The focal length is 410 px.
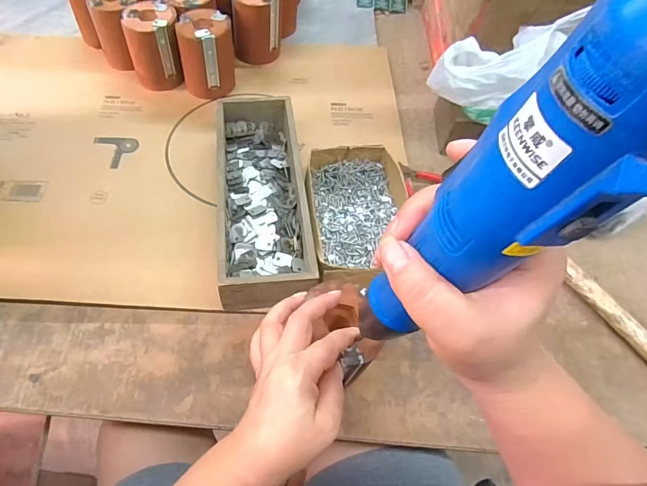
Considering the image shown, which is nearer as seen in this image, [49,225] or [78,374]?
[78,374]

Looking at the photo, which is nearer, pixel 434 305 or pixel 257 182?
pixel 434 305

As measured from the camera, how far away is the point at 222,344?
0.430m

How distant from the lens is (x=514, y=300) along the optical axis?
0.186 meters

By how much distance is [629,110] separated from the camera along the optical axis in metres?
0.105

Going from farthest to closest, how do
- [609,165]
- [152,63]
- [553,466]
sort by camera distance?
[152,63], [553,466], [609,165]

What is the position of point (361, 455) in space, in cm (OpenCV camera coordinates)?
(3.7, 23.2, 45.0)

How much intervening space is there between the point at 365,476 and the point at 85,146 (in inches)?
21.58

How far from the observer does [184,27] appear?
558 millimetres

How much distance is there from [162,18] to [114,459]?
23.36 inches

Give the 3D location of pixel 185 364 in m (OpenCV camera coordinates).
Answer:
(-0.147, 0.129, 0.412)

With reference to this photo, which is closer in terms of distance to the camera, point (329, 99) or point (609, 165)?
point (609, 165)

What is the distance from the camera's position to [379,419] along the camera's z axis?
1.357ft

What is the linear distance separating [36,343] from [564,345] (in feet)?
1.879

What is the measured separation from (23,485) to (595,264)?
80.3 centimetres

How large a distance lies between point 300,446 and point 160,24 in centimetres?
56.8

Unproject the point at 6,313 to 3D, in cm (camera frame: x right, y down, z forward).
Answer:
(-35.8, 8.0, 41.2)

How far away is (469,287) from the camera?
0.611 feet

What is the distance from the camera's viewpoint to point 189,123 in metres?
0.590

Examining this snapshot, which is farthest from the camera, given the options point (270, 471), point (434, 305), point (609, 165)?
point (270, 471)

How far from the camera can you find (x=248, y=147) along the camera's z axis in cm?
55.8

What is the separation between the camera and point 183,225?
0.488 m

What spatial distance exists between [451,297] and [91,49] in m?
0.748
